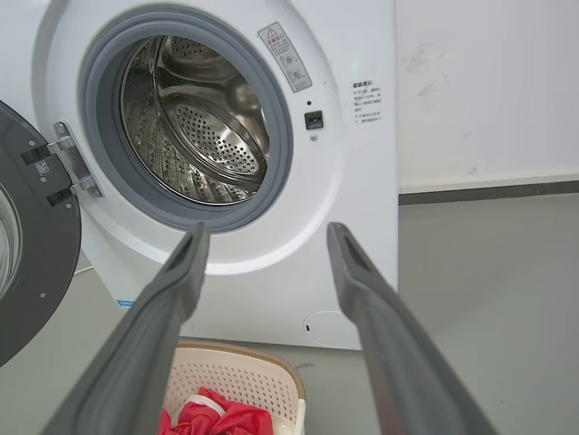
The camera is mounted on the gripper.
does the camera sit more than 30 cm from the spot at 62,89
Yes
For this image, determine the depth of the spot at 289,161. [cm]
Approx. 43.8 cm
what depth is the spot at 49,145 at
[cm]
Approx. 44.0 cm
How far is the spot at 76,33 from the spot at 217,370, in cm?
Approx. 58.7 cm
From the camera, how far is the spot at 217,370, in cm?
Approx. 54.5 cm
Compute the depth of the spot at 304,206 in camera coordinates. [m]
Approx. 0.466 m
